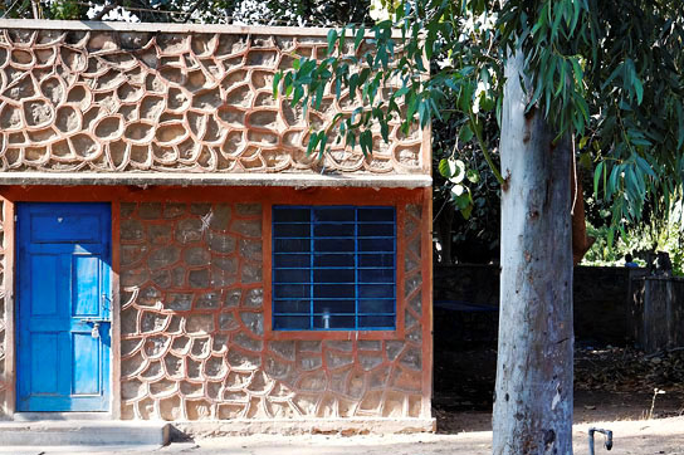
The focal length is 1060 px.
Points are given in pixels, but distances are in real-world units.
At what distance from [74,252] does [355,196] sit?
2961 millimetres

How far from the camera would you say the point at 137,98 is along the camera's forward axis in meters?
11.1

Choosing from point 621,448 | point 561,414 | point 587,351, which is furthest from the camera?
point 587,351

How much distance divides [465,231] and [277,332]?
10.2 meters

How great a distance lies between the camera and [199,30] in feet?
36.5

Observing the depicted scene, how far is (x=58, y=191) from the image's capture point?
11121mm

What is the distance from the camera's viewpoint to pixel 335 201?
11.3m

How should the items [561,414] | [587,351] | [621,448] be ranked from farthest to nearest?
[587,351]
[621,448]
[561,414]

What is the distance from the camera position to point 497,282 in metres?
23.0

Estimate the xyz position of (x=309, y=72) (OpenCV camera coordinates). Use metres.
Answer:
(-0.16, -0.80, 5.50)

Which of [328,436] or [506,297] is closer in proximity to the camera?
[506,297]

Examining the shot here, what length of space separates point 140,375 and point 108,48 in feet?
11.1

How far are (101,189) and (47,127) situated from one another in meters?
0.82

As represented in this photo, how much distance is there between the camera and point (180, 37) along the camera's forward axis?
11.2m

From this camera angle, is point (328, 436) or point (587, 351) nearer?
point (328, 436)

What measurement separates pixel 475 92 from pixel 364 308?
19.3 ft

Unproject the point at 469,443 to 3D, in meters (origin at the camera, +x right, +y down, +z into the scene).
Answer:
(1.30, 2.20, 10.72)

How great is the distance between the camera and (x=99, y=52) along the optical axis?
11.2 metres

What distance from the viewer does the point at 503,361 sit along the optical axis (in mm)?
5563

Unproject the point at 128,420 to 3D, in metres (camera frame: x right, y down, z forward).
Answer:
(-2.19, 1.99, 11.07)

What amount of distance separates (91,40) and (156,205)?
1.82 metres

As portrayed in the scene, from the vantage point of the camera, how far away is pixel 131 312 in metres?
11.1
